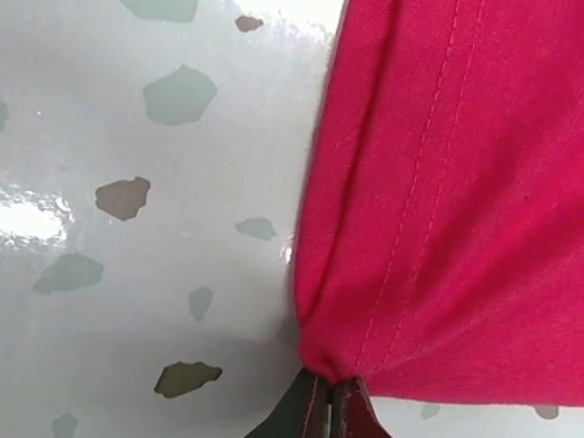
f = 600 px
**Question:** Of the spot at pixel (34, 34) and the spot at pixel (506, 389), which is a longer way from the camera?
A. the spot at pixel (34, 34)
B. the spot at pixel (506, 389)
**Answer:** B. the spot at pixel (506, 389)

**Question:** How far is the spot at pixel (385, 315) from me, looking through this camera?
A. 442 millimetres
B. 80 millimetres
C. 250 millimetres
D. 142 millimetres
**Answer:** D. 142 millimetres

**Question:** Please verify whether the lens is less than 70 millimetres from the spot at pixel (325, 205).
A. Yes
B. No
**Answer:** B. No

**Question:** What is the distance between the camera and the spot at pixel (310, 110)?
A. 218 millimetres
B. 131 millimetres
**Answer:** B. 131 millimetres

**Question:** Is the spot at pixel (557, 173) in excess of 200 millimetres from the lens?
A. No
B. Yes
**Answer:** A. No

